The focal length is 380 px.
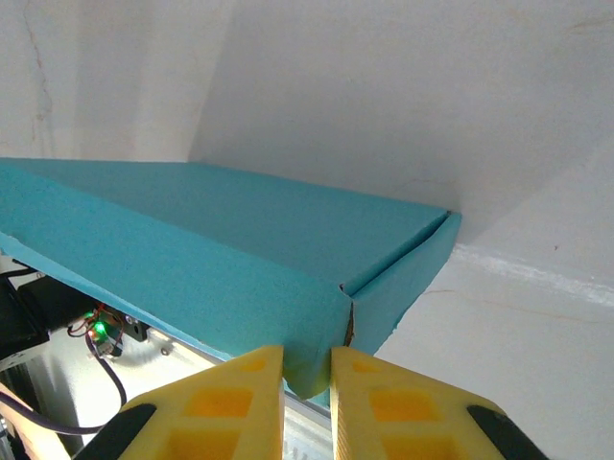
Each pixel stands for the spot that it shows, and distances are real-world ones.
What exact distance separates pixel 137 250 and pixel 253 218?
42mm

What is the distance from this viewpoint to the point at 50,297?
1.253 feet

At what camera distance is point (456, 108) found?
0.178 m

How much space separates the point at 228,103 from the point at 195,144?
4.6 centimetres

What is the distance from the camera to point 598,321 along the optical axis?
0.574 ft

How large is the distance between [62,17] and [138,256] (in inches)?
12.07

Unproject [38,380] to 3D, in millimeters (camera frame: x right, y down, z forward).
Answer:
(-505, 286, 707)

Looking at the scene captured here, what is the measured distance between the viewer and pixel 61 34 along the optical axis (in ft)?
1.053

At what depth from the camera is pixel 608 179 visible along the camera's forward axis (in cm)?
15.6

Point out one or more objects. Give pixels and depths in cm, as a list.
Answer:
- paper box [222,249]: 10.8 cm

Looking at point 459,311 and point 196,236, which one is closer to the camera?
point 196,236

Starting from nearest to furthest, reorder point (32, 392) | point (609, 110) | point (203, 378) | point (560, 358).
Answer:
point (203, 378), point (609, 110), point (560, 358), point (32, 392)

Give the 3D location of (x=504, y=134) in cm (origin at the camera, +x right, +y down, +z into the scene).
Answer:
(9.1, -4.4, 17.1)

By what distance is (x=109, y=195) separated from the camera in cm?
14.1

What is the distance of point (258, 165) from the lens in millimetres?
253

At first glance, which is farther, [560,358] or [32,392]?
[32,392]

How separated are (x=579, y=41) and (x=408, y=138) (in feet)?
0.254

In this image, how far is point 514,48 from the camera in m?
0.159
